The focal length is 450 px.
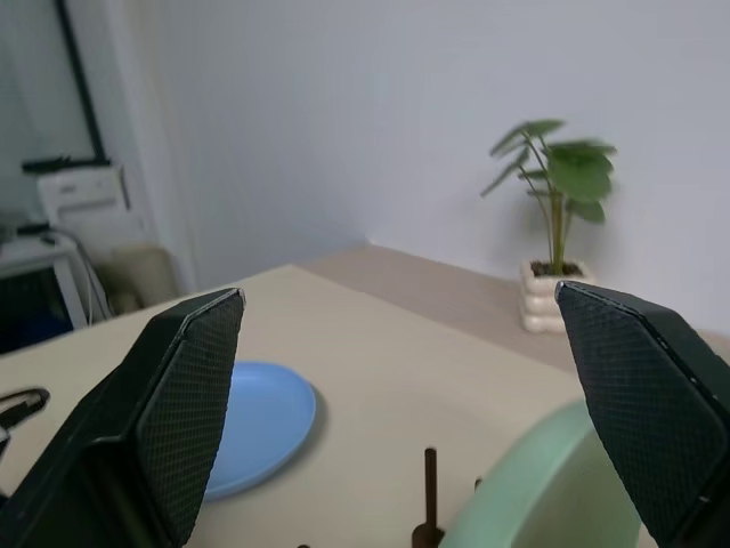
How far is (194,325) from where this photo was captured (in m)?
0.074

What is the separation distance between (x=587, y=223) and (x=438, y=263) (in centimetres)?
27.9

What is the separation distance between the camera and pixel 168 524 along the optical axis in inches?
2.52

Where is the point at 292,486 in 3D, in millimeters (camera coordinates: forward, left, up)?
(382, 57, -180)

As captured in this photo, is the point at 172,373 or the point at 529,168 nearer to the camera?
the point at 172,373

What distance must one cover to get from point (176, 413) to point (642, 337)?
0.242 feet

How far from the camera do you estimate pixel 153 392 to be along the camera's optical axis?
6.2 cm

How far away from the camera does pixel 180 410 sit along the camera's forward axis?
0.068 meters

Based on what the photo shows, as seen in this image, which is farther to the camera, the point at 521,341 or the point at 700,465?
the point at 521,341

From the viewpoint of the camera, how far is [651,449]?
7.1 centimetres

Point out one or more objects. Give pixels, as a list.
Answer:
- blue plate (257, 422)

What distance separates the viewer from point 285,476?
0.391 metres

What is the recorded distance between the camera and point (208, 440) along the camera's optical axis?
0.077 m

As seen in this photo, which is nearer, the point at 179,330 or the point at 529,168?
the point at 179,330

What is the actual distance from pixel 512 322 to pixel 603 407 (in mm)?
573

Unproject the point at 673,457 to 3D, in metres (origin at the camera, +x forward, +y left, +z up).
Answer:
(0.066, -0.046, -0.027)

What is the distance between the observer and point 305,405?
46.0 centimetres

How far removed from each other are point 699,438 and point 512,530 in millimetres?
83
